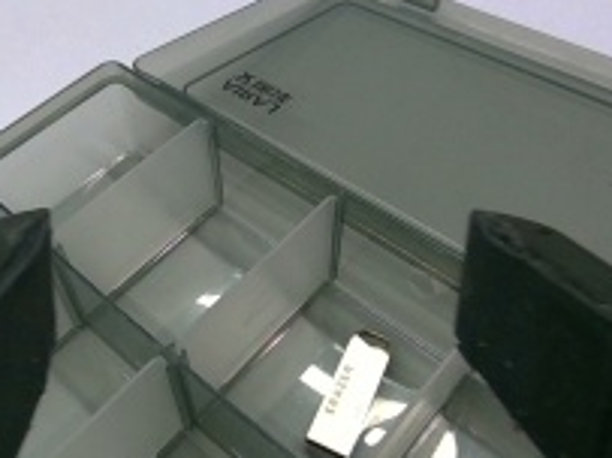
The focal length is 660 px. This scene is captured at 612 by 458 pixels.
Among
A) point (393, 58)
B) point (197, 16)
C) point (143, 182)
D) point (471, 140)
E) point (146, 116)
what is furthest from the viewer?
point (197, 16)

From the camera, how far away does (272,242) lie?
222 millimetres

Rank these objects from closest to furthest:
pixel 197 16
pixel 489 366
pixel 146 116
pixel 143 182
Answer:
pixel 489 366
pixel 143 182
pixel 146 116
pixel 197 16

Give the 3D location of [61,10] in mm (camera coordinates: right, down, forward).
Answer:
(-120, -109, 307)

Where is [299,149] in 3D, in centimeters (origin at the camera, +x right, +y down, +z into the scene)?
(-0.3, -2.9, 23.7)

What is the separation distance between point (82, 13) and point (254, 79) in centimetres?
11.3

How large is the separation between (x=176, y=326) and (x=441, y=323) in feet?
0.261

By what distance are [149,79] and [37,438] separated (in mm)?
118

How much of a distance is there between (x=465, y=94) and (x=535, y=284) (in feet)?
0.615

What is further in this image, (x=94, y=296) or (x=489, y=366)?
(x=94, y=296)

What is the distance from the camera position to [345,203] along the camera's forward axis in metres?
0.183

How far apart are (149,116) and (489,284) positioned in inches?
6.13

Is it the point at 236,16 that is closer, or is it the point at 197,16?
the point at 236,16

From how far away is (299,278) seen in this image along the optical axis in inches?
7.45

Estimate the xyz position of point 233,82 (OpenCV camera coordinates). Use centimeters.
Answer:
(-2.8, -5.7, 25.1)

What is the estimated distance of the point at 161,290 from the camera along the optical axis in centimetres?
20.9

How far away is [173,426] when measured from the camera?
169 mm

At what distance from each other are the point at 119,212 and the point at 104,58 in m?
0.127

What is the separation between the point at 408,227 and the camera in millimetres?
176

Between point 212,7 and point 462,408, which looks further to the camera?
point 212,7

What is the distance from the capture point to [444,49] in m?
0.281

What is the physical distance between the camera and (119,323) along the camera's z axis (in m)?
0.165

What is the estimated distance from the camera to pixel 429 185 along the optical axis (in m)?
0.234
